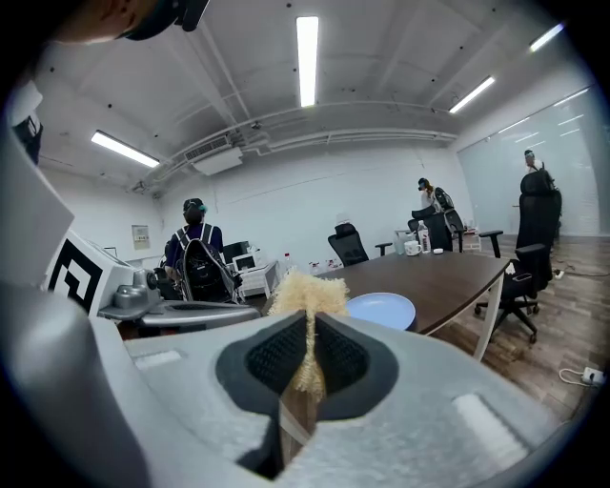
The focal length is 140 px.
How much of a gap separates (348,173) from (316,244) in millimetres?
1881

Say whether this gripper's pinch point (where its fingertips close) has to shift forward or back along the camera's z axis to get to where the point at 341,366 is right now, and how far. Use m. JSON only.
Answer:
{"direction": "back", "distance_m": 0.036}

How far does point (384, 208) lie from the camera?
319.8 centimetres

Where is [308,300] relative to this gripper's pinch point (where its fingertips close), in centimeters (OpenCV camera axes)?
(0.9, -0.2, 1.1)

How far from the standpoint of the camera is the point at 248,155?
3.208 meters

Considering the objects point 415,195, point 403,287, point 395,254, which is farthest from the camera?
point 415,195

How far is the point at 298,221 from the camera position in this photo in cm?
317.8

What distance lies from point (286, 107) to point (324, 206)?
2239 millimetres

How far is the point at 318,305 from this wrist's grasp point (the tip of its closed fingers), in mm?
20

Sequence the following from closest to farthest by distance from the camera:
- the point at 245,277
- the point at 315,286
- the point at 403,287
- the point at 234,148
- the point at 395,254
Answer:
1. the point at 315,286
2. the point at 403,287
3. the point at 395,254
4. the point at 245,277
5. the point at 234,148

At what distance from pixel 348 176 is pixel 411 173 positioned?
1.913m

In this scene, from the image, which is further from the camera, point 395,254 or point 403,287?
point 395,254

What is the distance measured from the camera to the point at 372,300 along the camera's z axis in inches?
21.30

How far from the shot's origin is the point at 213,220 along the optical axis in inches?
126.44

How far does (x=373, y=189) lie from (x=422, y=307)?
3.436m

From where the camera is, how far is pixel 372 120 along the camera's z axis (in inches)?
111.14

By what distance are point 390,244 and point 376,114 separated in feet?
11.557

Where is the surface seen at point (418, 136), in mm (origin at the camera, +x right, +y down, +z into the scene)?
(3190, -2959, 2937)

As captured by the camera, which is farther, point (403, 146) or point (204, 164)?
point (403, 146)

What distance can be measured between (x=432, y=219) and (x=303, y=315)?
2.595m

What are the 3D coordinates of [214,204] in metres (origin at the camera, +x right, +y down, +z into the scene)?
(-2.292, -0.923, 3.230)

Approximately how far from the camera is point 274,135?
281.3 cm

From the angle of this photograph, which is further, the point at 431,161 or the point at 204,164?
the point at 431,161

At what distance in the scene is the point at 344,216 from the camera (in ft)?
10.391

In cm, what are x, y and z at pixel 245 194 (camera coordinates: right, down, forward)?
(-145.5, -110.8, 322.9)

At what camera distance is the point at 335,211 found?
3.189 meters

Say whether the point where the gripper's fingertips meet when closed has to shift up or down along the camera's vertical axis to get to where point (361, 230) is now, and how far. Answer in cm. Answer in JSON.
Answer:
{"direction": "up", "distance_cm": 30.2}
